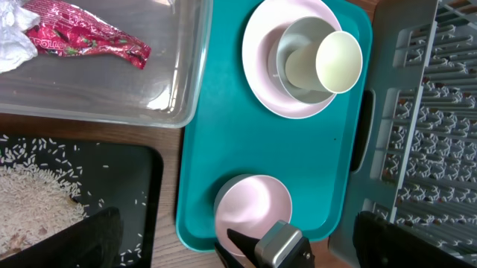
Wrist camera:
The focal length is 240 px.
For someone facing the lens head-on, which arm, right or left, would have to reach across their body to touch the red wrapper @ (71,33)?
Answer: left
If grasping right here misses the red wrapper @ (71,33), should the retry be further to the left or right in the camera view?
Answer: left
